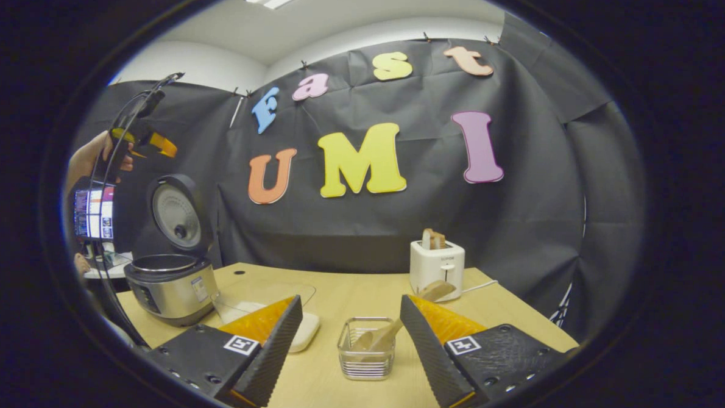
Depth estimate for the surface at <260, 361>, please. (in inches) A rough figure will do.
2
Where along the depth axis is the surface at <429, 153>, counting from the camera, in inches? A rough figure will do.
27
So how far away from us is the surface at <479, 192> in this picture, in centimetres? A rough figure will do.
61
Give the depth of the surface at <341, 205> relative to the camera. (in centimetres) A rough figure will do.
79
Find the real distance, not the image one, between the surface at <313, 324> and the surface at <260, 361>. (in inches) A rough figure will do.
14
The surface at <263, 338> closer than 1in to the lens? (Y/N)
N
